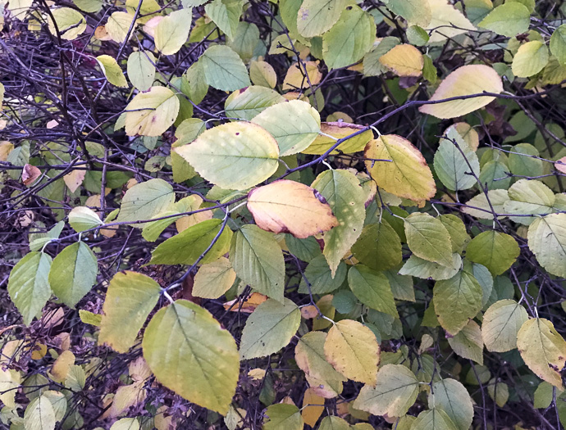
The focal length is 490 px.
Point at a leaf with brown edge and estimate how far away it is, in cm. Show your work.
Position in the image: (290, 209)
Edges: (248, 199), (337, 220)
Apparent size = √((337 − 248)² + (220 − 199)²) = 91 px
True size ≈ 6.2 cm
Depth = focal length × true size ÷ apparent size = 490 × 6.2 ÷ 91 = 33.4 cm
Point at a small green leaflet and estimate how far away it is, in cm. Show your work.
Position in the image: (193, 355)
Edges: (159, 310), (229, 405)
Apparent size = √((229 − 159)² + (405 − 310)²) = 118 px
True size ≈ 7.2 cm
Depth = focal length × true size ÷ apparent size = 490 × 7.2 ÷ 118 = 29.9 cm
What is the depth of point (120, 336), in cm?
31.1
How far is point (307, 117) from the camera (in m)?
0.370
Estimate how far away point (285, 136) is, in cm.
36.8
